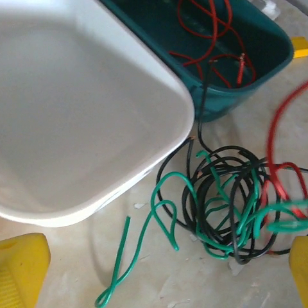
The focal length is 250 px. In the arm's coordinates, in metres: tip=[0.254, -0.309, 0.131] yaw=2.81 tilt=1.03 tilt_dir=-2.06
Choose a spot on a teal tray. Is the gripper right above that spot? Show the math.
Teal tray: at (268, 58)
Spot straight below the gripper: (128, 279)
Offset right in the image ≈ 0.142 m
Offset up in the image ≈ 0.244 m
Image right, in the arm's axes = (cos(yaw), sin(yaw)) = (cos(2.81), sin(2.81)) = (-0.946, 0.326)
Image up, in the arm's axes = (-sin(yaw), cos(yaw)) = (-0.326, -0.946)
Move = offset right * image right + offset up * image up = 0.142 * (-0.946, 0.326) + 0.244 * (-0.326, -0.946) = (-0.214, -0.185) m
Goal = tip + move = (0.254, -0.309) + (-0.214, -0.185) = (0.040, -0.494) m
Distance to move = sqrt((-0.214)^2 + (-0.185)^2) = 0.283 m
Lined up (within 0.02 m)? 0.283 >= 0.02, so no
